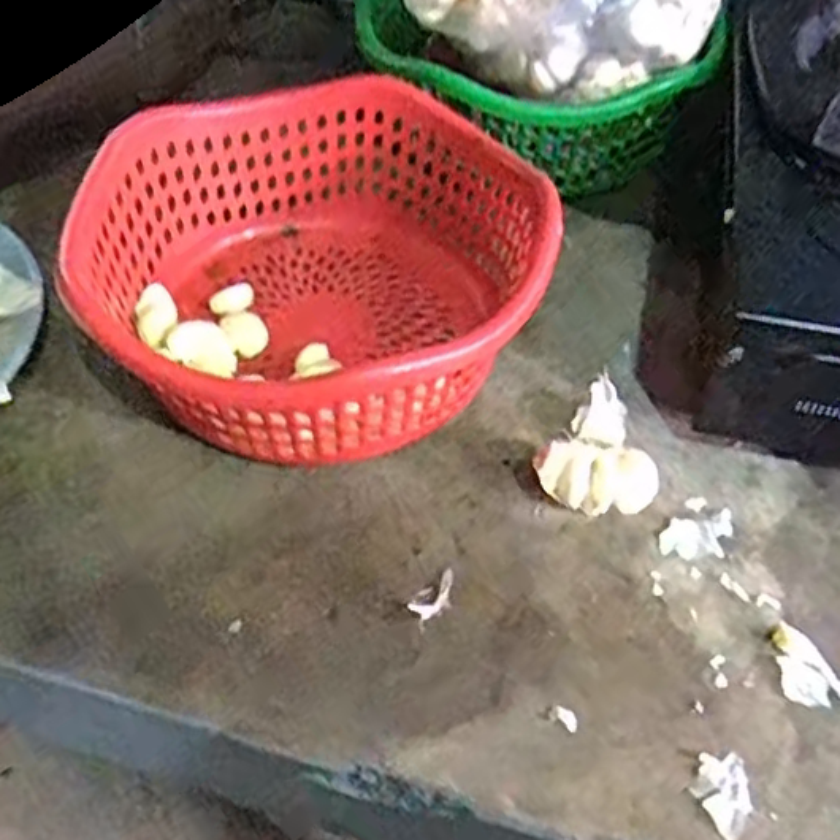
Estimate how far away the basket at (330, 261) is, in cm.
44.4
